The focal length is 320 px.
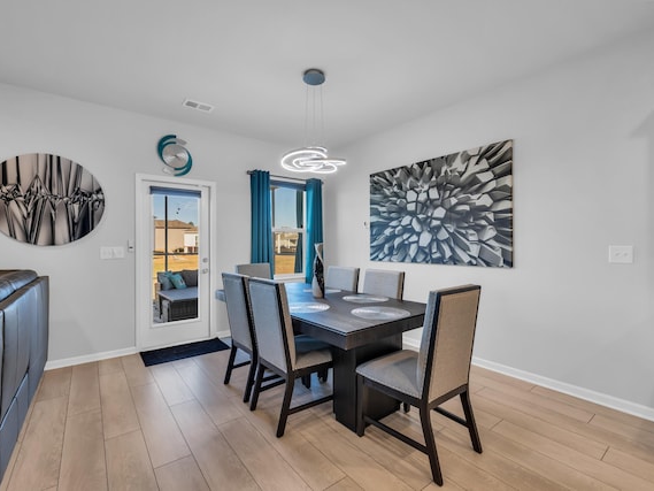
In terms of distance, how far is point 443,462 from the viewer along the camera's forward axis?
181 cm

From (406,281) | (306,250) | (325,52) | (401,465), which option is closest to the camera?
(401,465)

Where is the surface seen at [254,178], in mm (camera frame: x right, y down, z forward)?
(-973, -892, 4325)

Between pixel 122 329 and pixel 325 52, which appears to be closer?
pixel 325 52

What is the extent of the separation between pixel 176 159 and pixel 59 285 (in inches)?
69.4

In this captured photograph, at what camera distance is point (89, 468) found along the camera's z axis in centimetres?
172

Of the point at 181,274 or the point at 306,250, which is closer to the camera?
the point at 181,274

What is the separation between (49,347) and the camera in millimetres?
3060

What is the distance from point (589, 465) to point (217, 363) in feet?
9.53

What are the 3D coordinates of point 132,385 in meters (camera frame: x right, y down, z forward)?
(-1.65, 1.19, 2.72)

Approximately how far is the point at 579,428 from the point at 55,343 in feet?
14.4

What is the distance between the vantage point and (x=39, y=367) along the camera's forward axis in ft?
8.57

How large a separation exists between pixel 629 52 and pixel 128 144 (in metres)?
4.49

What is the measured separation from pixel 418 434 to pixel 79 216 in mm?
3578

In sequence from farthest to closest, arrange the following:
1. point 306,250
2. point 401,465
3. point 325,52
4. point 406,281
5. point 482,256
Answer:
point 306,250
point 406,281
point 482,256
point 325,52
point 401,465

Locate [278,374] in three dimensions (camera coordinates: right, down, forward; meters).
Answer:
(-0.32, 0.84, 2.12)

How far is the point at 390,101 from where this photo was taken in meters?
3.36

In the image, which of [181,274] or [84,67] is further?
[181,274]

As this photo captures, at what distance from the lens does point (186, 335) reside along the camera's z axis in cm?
391

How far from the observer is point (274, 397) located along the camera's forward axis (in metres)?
2.55

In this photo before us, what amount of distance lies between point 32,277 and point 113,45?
6.36 feet

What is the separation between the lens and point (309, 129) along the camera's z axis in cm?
410

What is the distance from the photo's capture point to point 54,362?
3.08 m
